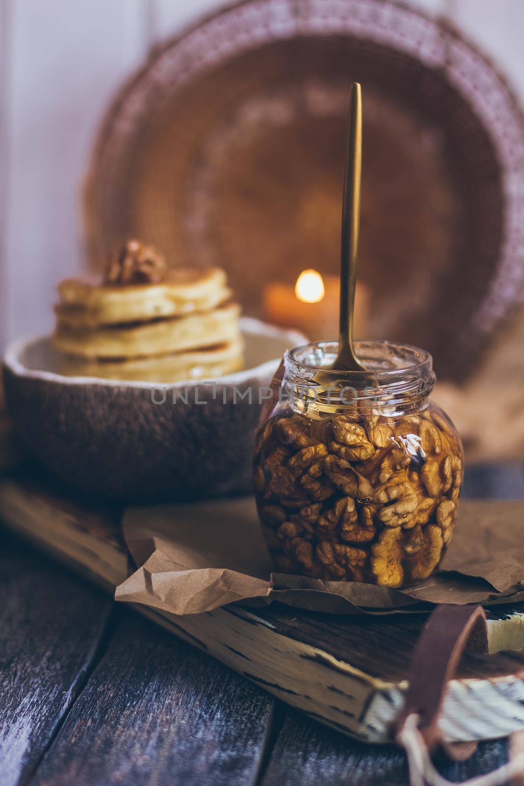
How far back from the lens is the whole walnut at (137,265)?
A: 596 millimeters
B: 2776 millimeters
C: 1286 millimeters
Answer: A
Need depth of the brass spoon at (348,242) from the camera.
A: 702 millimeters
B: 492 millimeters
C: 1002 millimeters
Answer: B
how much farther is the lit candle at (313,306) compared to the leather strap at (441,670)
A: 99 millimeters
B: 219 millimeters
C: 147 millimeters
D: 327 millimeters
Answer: D
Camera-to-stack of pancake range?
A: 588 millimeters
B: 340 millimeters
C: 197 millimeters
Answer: A
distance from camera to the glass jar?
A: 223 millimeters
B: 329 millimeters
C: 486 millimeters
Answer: C
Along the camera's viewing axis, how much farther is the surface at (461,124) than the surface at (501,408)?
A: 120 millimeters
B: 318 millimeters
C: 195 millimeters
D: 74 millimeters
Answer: A
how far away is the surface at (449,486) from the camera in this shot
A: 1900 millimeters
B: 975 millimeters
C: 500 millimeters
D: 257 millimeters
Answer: C
